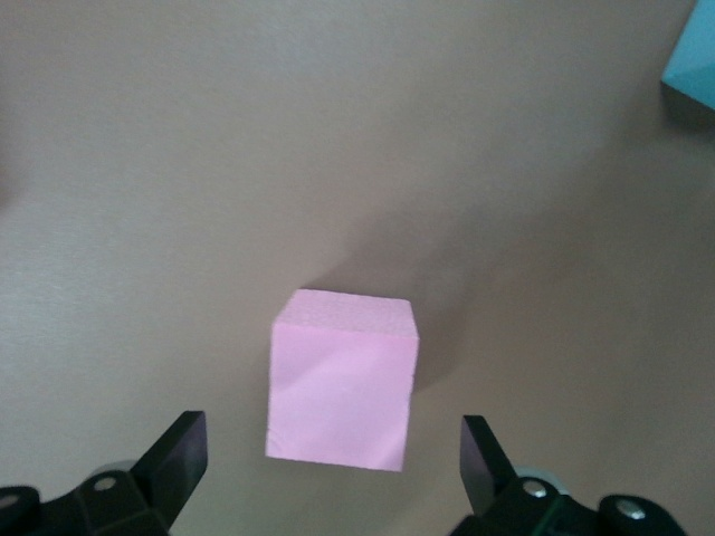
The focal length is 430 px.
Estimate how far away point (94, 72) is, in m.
0.198
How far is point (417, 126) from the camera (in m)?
0.223
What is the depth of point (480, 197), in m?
0.235
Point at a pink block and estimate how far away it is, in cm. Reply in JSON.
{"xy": [343, 348], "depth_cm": 17.5}
